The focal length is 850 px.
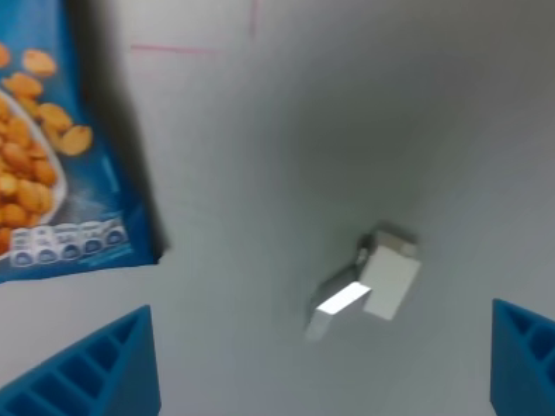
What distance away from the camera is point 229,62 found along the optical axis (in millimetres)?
350

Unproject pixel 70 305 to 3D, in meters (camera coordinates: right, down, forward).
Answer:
(-0.093, 0.044, 0.385)

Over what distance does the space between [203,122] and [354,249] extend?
8.5 centimetres

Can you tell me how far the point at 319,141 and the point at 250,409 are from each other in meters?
0.134

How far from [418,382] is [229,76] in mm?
166

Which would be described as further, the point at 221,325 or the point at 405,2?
the point at 221,325

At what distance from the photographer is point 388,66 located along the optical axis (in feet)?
1.148

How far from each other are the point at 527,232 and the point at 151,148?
0.167 meters

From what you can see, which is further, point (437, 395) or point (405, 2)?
point (437, 395)

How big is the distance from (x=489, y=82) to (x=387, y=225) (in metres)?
0.073

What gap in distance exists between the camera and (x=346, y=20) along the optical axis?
0.345m

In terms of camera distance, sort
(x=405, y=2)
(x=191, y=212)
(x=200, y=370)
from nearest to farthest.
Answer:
(x=405, y=2) → (x=191, y=212) → (x=200, y=370)

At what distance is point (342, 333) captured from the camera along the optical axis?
0.388 metres

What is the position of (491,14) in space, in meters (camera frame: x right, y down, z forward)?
(0.085, -0.076, 0.343)

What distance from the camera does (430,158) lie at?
1.186 feet

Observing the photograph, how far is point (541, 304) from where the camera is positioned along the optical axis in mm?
383

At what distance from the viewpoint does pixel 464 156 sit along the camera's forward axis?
361 millimetres

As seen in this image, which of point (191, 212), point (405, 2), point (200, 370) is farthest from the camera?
point (200, 370)

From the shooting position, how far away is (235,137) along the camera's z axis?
36.0 centimetres

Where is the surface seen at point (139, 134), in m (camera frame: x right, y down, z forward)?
(-0.057, -0.030, 0.360)

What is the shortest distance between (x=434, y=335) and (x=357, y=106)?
11.3cm

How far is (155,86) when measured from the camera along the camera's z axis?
0.354 m

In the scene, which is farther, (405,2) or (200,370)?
(200,370)
